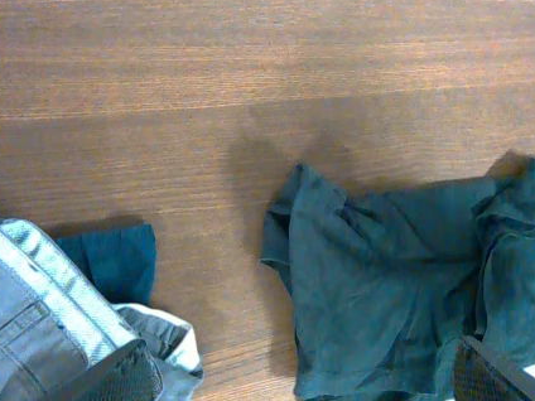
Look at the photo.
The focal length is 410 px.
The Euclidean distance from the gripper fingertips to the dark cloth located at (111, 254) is 0.318 metres.
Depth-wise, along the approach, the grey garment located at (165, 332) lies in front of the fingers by 0.209 metres.
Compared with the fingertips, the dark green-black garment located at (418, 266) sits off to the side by 0.122 metres to the right.
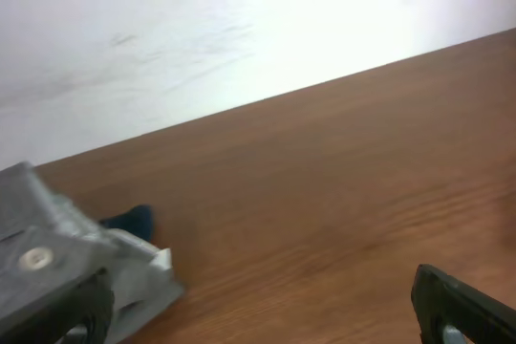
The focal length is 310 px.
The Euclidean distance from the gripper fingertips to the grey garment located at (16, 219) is 0.297 metres.
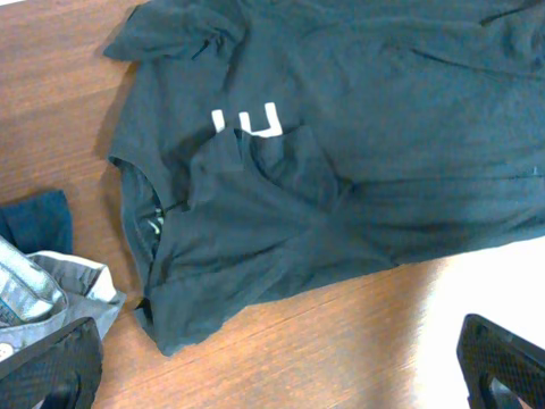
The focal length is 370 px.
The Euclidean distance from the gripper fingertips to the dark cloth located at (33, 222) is 0.389 metres.
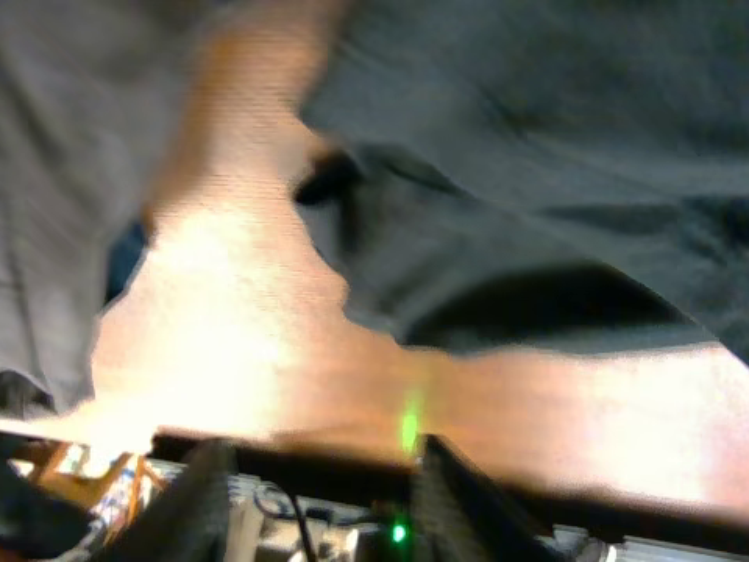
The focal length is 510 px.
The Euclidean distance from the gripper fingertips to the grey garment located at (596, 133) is 0.085 metres.
